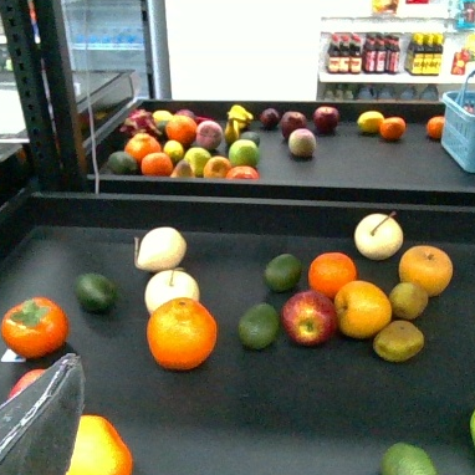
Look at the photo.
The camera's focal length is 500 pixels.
I'm wondering whether the yellow round fruit is less wide than 1 inch. Write 1 for yes and 0 for no. 0
How far from the persimmon at (35, 325) is the yellow round fruit at (361, 308) in inches? Leave out the unit. 18.0
